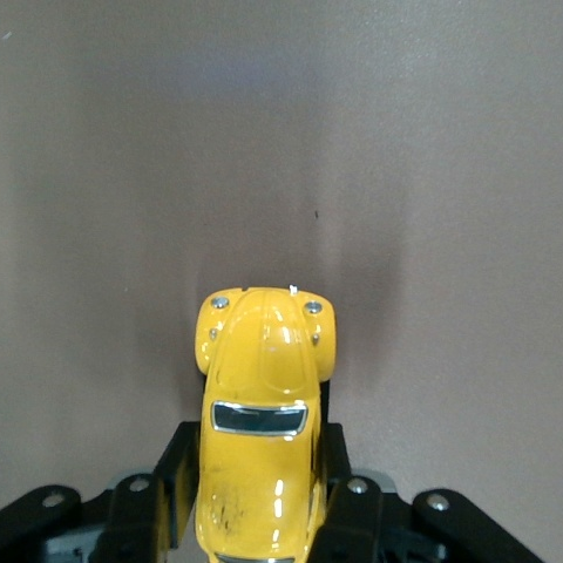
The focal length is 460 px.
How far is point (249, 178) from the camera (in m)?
0.16
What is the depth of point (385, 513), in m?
0.11
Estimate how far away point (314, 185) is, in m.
0.16
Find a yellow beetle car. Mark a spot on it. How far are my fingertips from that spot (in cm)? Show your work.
Where the fingertips would meet: at (262, 448), depth: about 16.4 cm
Yellow beetle car: at (262, 411), depth: about 14.1 cm
Ahead = object depth - fingertip depth = 14.1 - 16.4 = -2.3 cm
Right of the fingertips: about 0.1 cm
Down from the fingertips: about -2.0 cm
Straight-line distance = sqrt(ahead^2 + right^2 + down^2) = sqrt((-2.3)^2 + 0.1^2 + (-2.0)^2) = 3.0 cm
